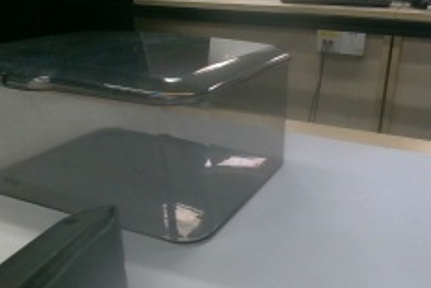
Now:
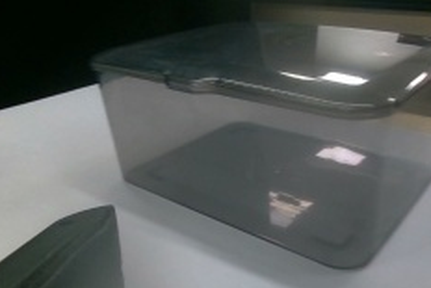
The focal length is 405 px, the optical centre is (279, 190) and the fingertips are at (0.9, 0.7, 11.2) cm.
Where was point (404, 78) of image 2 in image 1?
[228, 72]
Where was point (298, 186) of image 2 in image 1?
[151, 178]
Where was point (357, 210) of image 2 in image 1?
[194, 190]
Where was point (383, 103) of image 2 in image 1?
[203, 91]
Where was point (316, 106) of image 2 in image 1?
[141, 97]
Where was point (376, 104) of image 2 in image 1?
[196, 93]
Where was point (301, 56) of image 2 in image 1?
[142, 57]
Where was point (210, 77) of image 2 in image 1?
[46, 75]
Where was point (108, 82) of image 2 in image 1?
out of view
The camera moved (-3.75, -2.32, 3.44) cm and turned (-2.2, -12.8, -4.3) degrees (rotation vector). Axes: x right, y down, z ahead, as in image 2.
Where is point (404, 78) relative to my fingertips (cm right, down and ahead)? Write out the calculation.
Same point in image 1: (228, 72)
Lens distortion: small
Corrected for the turn = (228, 72) rotated by (2.2, 12.8, 4.3) degrees = (328, 55)
Shift in x = 328 - 404 = -76 px
Pixels from centre = 328 - 279 = 49 px
Depth = (focal length * move right - pixels from centre * move ahead) / shift = (405 * (-3.75) - 49 * 3.44) / (-76) = (-1518.75 - 168.56) / (-76) = -1687.31 / (-76) = 22.2 cm
Right of the camera = (x - centre x) * depth / focal length = (404 - 279) * 22.2 / 405 = 6.9 cm
Down from the camera = (y - centre y) * depth / focal length = (78 - 190) * 22.2 / 405 = -6.1 cm
Offset = (right, down, depth) - fingertips = (6.9, -6.1, 22.2) - (0.9, 0.7, 11.2) = (6.0, -6.8, 11.0) cm
Would closing now pinch that exact spot? no
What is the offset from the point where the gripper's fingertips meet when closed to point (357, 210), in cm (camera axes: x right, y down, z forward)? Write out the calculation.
Same point in image 1: (194, 190)
Lens distortion: small
Corrected for the turn = (194, 190) rotated by (2.2, 12.8, 4.3) degrees = (286, 172)
Shift in x = 286 - 357 = -71 px
Pixels from centre = 286 - 279 = 7 px
Depth = (focal length * move right - pixels from centre * move ahead) / shift = (405 * (-3.75) - 7 * 3.44) / (-71) = (-1518.75 - 24.08) / (-71) = -1542.83 / (-71) = 21.7 cm
Right of the camera = (x - centre x) * depth / focal length = (357 - 279) * 21.7 / 405 = 4.2 cm
Down from the camera = (y - centre y) * depth / focal length = (210 - 190) * 21.7 / 405 = 1.1 cm
Offset = (right, down, depth) - fingertips = (4.2, 1.1, 21.7) - (0.9, 0.7, 11.2) = (3.3, 0.4, 10.5) cm
Would closing now pinch that exact spot? no
